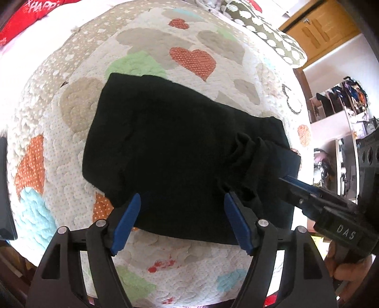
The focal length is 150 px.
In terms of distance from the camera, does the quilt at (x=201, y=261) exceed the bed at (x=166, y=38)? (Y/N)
N
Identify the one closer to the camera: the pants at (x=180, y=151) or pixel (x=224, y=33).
The pants at (x=180, y=151), it seems.
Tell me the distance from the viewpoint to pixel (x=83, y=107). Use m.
About 0.155 m from the camera.
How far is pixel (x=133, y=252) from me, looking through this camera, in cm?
14.0 cm from the camera.
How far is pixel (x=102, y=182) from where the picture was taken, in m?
I'd estimate 0.123 m.
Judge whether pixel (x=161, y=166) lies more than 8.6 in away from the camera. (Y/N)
N
